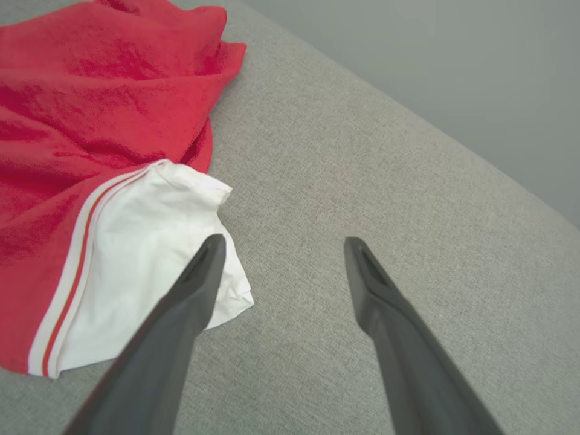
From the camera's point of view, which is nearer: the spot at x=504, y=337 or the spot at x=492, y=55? the spot at x=504, y=337
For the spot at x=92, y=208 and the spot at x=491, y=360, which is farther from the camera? the spot at x=491, y=360
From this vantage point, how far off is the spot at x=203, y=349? about 190 millimetres
